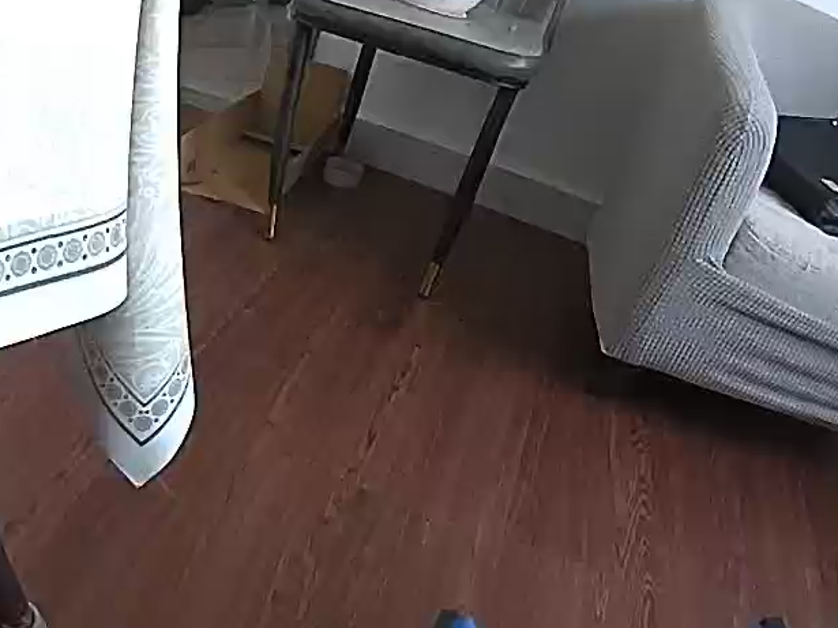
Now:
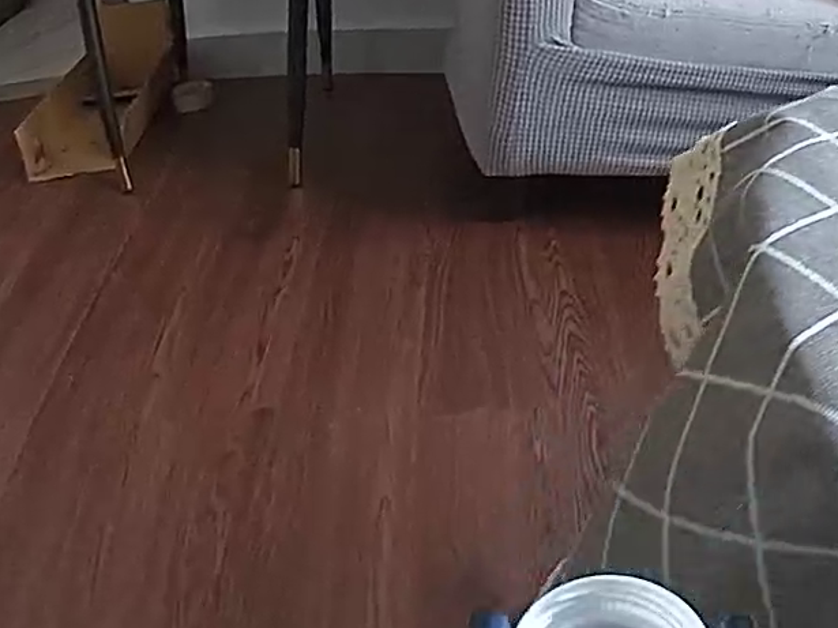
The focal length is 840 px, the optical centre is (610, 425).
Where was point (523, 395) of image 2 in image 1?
[594, 557]
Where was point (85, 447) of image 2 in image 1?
[191, 461]
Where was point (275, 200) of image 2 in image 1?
[405, 303]
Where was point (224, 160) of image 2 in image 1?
[363, 245]
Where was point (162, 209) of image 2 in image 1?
[300, 269]
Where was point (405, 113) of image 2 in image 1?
[537, 267]
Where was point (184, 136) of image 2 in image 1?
[328, 207]
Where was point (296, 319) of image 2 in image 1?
[408, 420]
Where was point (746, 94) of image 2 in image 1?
out of view
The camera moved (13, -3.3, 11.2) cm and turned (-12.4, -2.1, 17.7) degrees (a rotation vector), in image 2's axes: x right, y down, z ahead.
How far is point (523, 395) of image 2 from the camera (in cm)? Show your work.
Match in image 1: (594, 557)
Lens distortion: small
With the camera's turn undone = (594, 557) rotated by (12.4, 2.1, -17.7) degrees = (637, 371)
Shift in x = 637 - 523 = 114 px
Pixels from centre = 637 - 610 = 27 px
Depth = (focal length * move right - pixels from centre * move ahead) / shift = (840 * 13 - 27 * 11.2) / 114 = (10920 - 302.4) / 114 = 10617.6 / 114 = 93.1 cm
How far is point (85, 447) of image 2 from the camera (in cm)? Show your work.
Match in image 1: (191, 461)
Lens distortion: too large to triangulate
Estimated depth ~ 78.4 cm
